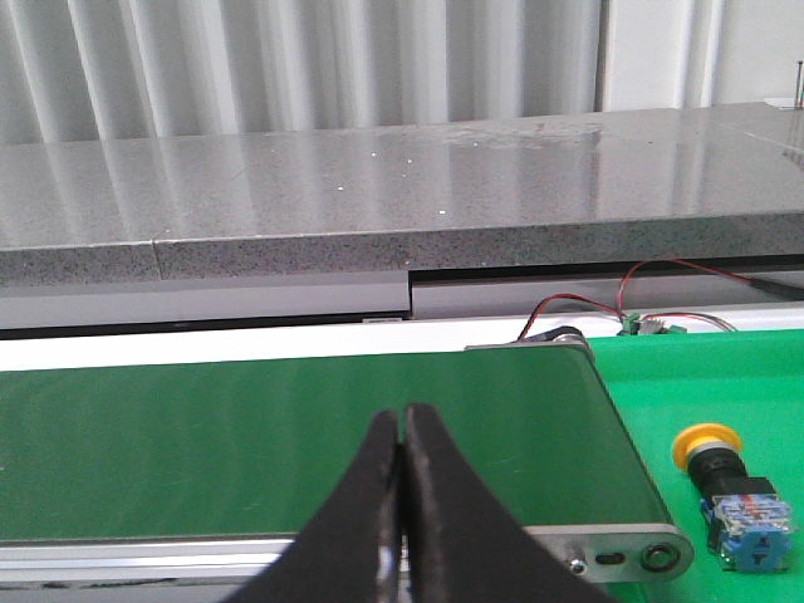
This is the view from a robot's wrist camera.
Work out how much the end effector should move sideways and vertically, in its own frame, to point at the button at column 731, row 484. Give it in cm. 17.0 cm right; 13.9 cm down
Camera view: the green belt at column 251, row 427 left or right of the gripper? left
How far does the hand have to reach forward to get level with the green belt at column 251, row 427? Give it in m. 0.187 m
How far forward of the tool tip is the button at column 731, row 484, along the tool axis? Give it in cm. 17.2 cm
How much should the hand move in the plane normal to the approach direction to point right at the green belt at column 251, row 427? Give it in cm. 8.3 cm left; 11.7 cm down
